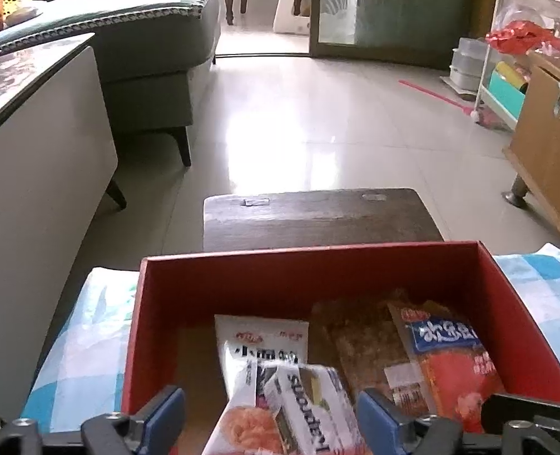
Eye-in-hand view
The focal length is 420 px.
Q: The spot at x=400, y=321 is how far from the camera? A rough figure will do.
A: 30 cm
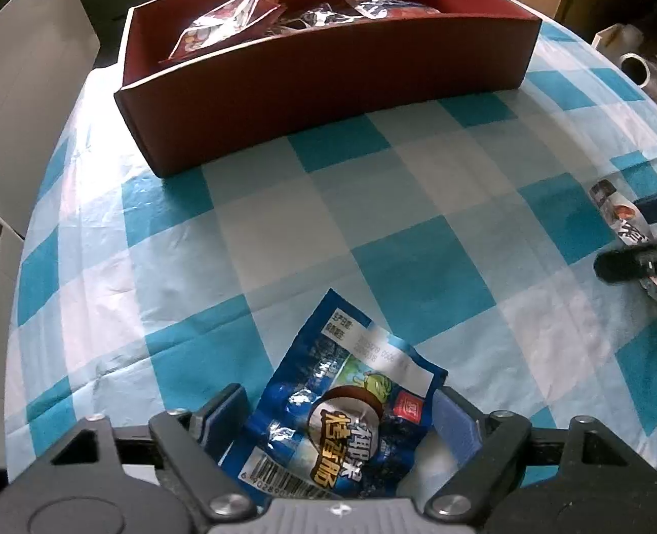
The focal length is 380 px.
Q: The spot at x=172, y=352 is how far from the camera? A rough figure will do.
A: 16 cm
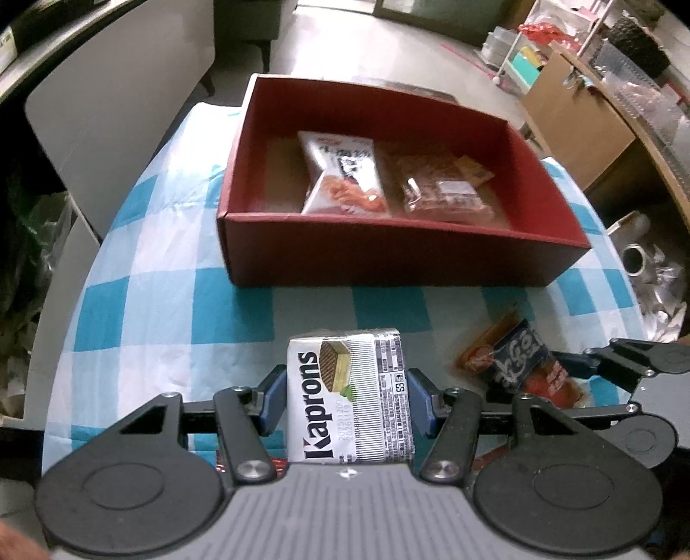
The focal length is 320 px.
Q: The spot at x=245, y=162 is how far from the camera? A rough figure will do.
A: 20 cm
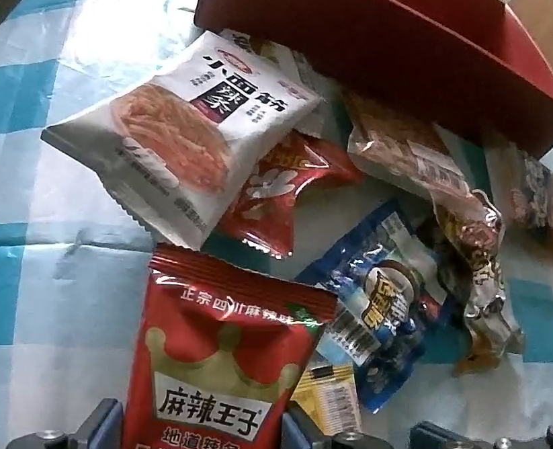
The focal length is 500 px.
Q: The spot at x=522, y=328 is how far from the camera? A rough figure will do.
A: 28 cm
